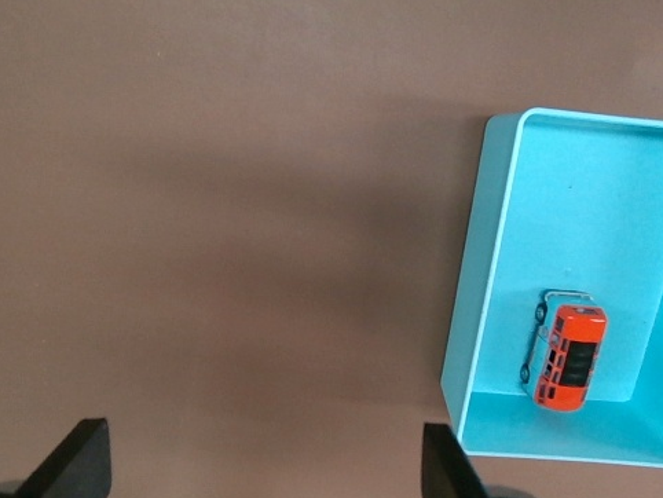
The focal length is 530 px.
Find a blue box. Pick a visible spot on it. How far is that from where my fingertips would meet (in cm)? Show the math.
Where the fingertips would meet: at (270, 436), depth ≈ 16.4 cm
Blue box: at (619, 209), depth ≈ 54.1 cm
Ahead = object depth - fingertip depth = 54.1 - 16.4 = 37.7 cm
Right of the fingertips ≈ 33.2 cm
Down from the fingertips ≈ -9.4 cm
Distance = √(ahead² + right² + down²) = √(37.7² + 33.2² + (-9.4)²) = 51.1 cm
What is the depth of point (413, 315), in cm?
56.8
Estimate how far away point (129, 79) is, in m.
0.503
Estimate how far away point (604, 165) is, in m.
0.529
